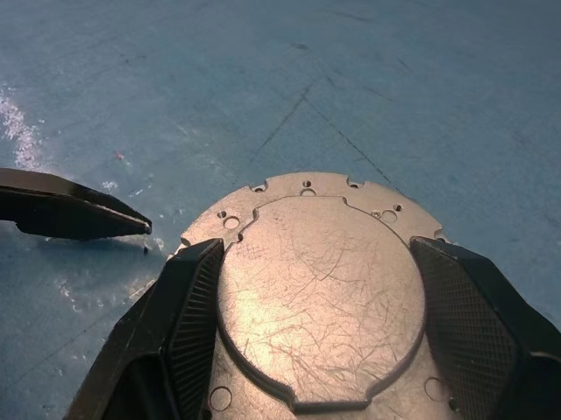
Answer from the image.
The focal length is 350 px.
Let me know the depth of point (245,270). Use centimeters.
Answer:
9.6 centimeters
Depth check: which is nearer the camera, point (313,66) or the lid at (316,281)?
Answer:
the lid at (316,281)
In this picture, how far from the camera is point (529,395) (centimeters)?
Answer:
5.9 centimeters
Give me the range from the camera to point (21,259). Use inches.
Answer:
5.7 inches
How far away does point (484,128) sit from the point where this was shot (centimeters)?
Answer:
20.2 centimeters
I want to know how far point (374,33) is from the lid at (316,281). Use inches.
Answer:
9.1 inches
